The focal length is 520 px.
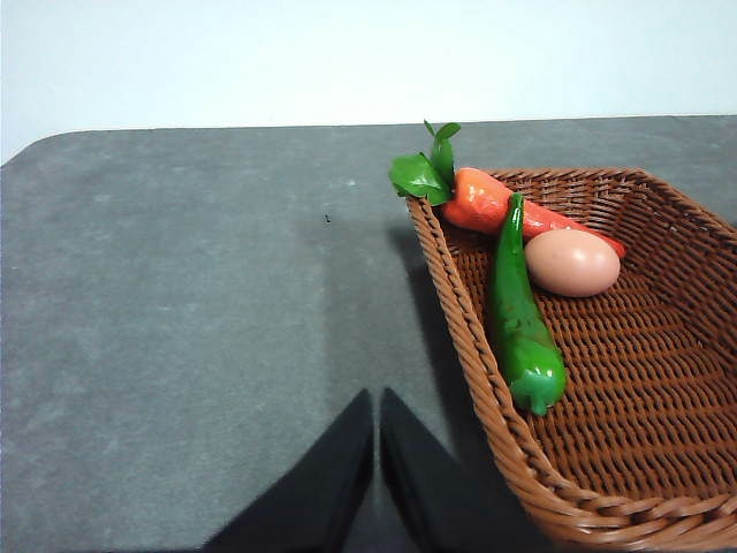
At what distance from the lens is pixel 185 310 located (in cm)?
35.5

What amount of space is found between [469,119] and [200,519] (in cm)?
65.6

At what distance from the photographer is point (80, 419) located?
0.27 m

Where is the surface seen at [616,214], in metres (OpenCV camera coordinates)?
(0.190, -0.050, 0.417)

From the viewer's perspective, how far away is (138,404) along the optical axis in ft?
0.93

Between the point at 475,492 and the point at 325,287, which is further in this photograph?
the point at 325,287

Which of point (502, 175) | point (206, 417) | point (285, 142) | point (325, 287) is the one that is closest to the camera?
point (206, 417)

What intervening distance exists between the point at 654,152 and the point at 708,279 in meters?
0.38

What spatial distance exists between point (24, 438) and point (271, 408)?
12.1 cm

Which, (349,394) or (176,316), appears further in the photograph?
(176,316)

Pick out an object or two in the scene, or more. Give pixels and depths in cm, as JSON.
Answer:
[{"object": "green pepper", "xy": [521, 328], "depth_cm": 27.5}]

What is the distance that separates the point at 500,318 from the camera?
0.29m

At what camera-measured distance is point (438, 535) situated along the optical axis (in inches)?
2.69

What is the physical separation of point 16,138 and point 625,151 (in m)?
0.76

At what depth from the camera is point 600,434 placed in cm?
26.0

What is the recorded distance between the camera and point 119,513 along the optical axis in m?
0.23

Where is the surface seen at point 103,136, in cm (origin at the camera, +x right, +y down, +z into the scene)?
(-34.6, -17.8, 66.4)

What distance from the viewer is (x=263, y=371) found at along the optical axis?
306 millimetres
